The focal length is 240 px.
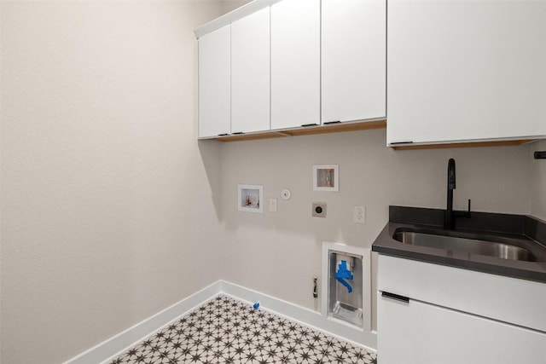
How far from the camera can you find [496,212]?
129 cm

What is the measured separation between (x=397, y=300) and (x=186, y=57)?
7.27 feet

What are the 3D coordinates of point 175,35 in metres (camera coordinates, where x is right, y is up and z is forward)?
(-0.77, 1.16, 1.88)

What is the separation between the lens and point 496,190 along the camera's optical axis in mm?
1294

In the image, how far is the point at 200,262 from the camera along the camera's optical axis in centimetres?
214

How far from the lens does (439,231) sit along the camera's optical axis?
132cm

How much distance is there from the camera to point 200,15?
6.78 feet

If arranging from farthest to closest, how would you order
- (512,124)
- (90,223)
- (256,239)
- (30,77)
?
(256,239) → (90,223) → (30,77) → (512,124)

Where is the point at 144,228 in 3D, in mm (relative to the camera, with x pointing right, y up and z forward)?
(-934, -341, 1721)

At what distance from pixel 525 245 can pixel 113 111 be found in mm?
2362

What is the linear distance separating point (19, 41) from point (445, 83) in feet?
6.78

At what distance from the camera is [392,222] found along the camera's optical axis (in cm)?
152

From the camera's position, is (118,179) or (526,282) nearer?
(526,282)

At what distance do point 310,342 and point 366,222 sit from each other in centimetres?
92

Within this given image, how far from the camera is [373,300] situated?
163 cm

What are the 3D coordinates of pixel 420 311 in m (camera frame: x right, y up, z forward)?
(0.63, -0.55, 1.01)

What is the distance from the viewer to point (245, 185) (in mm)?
2184

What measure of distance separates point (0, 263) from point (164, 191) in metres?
0.90

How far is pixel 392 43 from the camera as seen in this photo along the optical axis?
1.21m

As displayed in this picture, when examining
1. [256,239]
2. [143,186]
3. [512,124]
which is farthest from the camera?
[256,239]

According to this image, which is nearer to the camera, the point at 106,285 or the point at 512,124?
the point at 512,124

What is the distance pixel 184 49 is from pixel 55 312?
1979 mm
